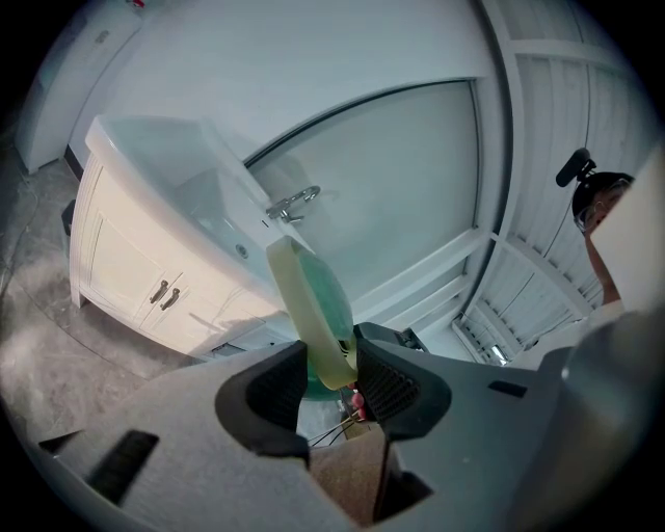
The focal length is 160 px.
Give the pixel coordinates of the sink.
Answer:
(156, 145)

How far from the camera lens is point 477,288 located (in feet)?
7.93

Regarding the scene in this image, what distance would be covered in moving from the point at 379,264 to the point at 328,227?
2.259 feet

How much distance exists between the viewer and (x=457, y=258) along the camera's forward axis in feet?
5.19

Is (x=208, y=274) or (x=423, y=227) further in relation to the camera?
(x=423, y=227)

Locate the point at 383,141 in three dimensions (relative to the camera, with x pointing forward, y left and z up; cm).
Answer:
(77.5, -31.1, 74.4)

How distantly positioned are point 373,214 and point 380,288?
3.016ft

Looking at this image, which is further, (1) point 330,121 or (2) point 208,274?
(1) point 330,121

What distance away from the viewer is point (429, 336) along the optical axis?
3757 mm

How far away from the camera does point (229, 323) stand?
0.45 m

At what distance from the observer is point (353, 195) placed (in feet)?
3.15

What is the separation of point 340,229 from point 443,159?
3.238 ft

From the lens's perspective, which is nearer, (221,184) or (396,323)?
(221,184)

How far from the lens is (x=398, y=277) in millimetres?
1691

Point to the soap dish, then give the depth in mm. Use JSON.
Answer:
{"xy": [312, 308], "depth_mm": 98}

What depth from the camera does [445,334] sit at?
3.84 meters

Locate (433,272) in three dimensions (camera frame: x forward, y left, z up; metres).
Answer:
(1.592, -1.149, -0.085)

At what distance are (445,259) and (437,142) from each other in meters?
1.22

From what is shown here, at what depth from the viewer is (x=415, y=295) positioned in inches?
88.58
